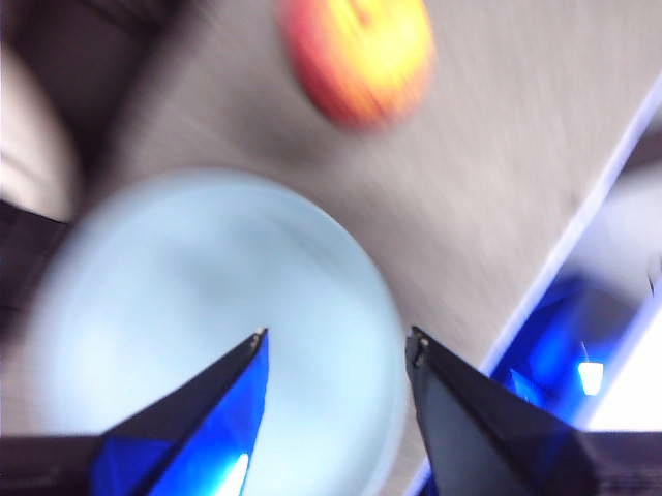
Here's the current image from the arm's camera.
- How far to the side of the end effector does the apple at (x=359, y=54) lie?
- right: 0.9 cm
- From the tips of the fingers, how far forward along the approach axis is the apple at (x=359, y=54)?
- 11.3 cm
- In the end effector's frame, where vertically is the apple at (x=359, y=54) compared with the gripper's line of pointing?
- up: 7.9 cm
